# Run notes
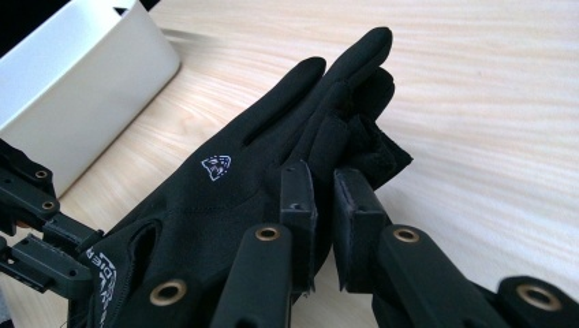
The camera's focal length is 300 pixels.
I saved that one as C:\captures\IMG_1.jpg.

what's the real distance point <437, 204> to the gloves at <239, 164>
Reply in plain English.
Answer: My estimate is 137 mm.
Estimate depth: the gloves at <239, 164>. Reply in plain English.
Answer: Its depth is about 136 mm.
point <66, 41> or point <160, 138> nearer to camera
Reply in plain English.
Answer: The nearer one is point <160, 138>.
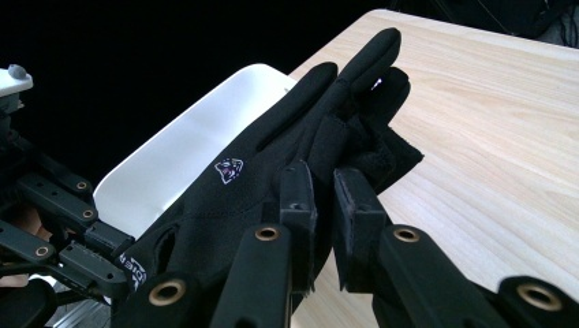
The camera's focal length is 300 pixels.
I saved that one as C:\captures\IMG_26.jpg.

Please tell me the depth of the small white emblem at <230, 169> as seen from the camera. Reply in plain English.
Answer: The small white emblem at <230, 169> sits about 149 mm away.
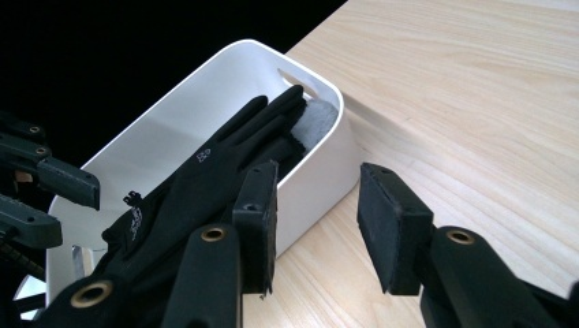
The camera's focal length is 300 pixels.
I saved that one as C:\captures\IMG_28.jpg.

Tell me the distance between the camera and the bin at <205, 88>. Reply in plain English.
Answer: The camera is 339 mm from the bin at <205, 88>.
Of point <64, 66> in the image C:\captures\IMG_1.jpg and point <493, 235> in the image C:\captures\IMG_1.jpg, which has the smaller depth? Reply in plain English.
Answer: Point <493, 235> in the image C:\captures\IMG_1.jpg, it seems.
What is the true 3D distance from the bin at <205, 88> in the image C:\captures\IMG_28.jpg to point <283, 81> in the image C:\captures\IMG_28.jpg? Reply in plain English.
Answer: That's roughly 92 mm.
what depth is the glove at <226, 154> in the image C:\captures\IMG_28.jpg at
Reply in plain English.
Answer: Depth: 233 mm.
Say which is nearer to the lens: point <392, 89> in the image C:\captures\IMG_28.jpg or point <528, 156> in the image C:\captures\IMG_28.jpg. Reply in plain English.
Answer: It looks like point <528, 156> in the image C:\captures\IMG_28.jpg is nearer.
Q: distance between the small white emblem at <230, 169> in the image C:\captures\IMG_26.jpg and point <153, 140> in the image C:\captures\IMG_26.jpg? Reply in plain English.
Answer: That's roughly 280 mm.
